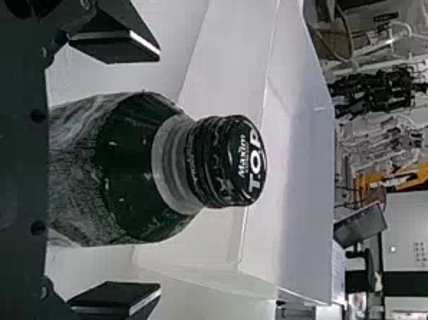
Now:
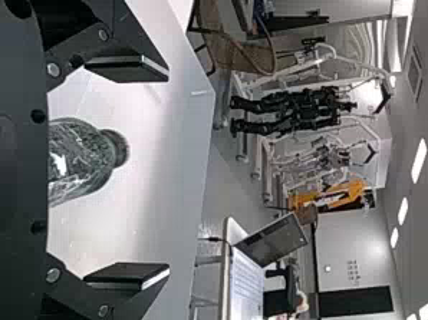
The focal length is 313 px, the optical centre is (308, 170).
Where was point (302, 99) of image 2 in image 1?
[375, 82]
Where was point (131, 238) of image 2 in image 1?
[281, 233]
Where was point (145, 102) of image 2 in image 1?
[283, 122]
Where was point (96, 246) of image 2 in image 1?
[267, 240]
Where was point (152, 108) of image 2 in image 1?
[287, 125]
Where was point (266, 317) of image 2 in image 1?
[347, 294]
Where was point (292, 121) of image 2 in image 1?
[364, 103]
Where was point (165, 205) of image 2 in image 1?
[303, 207]
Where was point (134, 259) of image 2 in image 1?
[283, 249]
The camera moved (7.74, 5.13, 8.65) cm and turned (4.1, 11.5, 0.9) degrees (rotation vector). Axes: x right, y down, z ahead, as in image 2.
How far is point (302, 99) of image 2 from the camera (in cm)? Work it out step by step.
In image 1: (375, 82)
Lens distortion: small
Without the rotation = (375, 82) rotated by (-4.1, -11.5, -0.9) degrees = (309, 107)
Shift in y = 107 − 99 = 8 px, too small to triangulate
Depth by eye ≈ 315.5 cm
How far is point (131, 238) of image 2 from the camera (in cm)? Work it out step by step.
In image 1: (281, 233)
Lens distortion: small
Without the rotation = (281, 233) rotated by (-4.1, -11.5, -0.9) degrees = (216, 261)
Shift in x = 216 − 131 = 85 px
Pixels from centre = 216 − 308 = -92 px
Depth = (focal length × move right − pixels from centre × move ahead) / shift = (313 × 7.74 − (-92) × 8.65) / 85 = (2422.62 − (-795.8)) / 85 = 3218.42 / 85 = 37.9 cm
